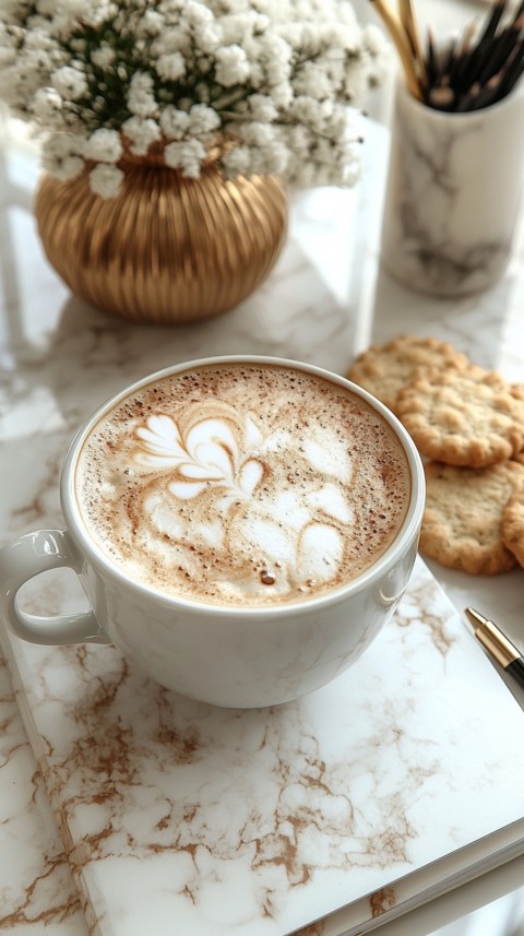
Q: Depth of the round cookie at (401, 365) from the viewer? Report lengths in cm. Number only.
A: 62
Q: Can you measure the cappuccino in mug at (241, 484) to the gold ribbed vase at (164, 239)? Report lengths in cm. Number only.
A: 15
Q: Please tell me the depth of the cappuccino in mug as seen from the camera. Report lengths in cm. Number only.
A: 48
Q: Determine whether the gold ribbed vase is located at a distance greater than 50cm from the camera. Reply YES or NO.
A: YES
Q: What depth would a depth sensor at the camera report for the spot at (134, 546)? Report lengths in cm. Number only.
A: 47
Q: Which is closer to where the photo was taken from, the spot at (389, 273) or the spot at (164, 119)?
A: spot at (164, 119)
